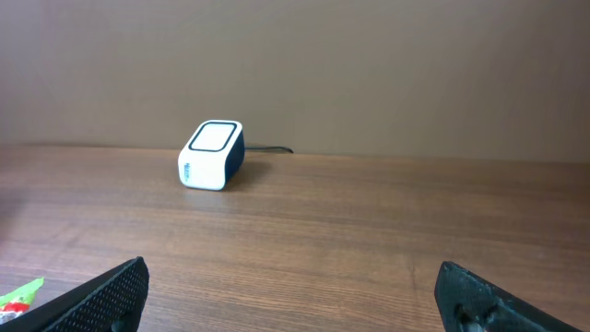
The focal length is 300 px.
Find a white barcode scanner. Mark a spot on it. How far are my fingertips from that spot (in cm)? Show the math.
Where the fingertips would meet: pixel (291, 274), depth ≈ 9.5 cm
White barcode scanner: pixel (212, 153), depth ≈ 50.1 cm
Forward = object depth - fingertip depth = 50.1 - 9.5 = 40.6 cm
Right of the fingertips ≈ -13.4 cm
Down from the fingertips ≈ -5.4 cm
Distance = √(forward² + right² + down²) = √(40.6² + (-13.4)² + (-5.4)²) = 43.1 cm
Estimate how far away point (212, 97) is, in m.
0.620
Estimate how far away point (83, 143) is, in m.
0.737
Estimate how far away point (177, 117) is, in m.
0.657
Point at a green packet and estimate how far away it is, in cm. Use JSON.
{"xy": [17, 300], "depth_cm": 28.1}
